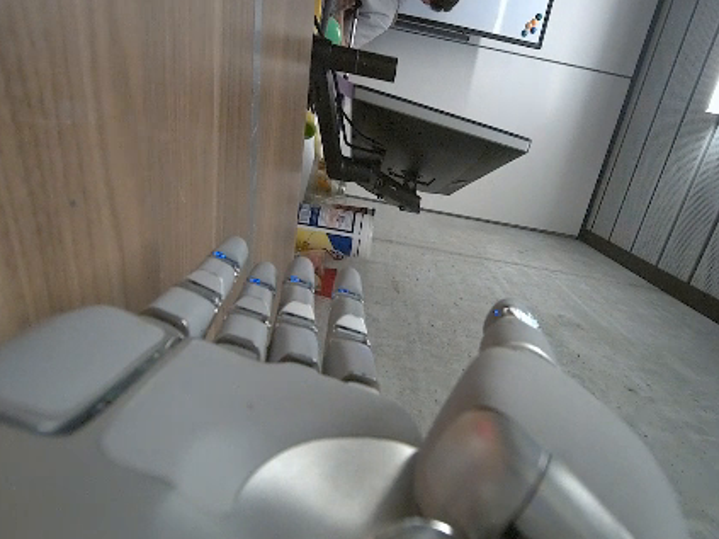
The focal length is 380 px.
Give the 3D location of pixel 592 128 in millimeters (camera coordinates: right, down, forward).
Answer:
(1374, -766, 2168)

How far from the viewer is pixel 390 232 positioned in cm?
182.8

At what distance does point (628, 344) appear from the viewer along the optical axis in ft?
3.681

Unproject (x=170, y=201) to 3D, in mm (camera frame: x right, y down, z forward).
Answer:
(-105, -35, 215)

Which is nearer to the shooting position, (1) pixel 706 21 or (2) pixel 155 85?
(2) pixel 155 85

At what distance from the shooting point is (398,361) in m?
0.853

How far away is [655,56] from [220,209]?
2.547 meters

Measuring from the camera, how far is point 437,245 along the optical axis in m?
1.749

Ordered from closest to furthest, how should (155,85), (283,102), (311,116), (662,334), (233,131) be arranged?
(155,85)
(233,131)
(283,102)
(311,116)
(662,334)

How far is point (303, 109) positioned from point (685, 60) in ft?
7.066

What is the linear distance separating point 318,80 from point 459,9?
5.167ft

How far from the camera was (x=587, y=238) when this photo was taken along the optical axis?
230.2 cm

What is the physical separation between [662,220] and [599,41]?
979mm

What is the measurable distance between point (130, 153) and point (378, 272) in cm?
115.9

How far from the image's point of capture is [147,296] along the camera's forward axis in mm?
204

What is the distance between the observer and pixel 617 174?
2100 mm

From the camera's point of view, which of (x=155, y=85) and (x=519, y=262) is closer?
(x=155, y=85)

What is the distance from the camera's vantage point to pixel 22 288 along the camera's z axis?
0.129 m

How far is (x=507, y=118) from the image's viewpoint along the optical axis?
2.174m

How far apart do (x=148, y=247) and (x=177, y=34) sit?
0.102 m

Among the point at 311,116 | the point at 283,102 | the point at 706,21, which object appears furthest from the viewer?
the point at 706,21

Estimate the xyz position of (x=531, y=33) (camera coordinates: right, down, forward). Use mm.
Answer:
(848, -1073, 1830)

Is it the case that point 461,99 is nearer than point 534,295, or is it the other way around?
point 534,295
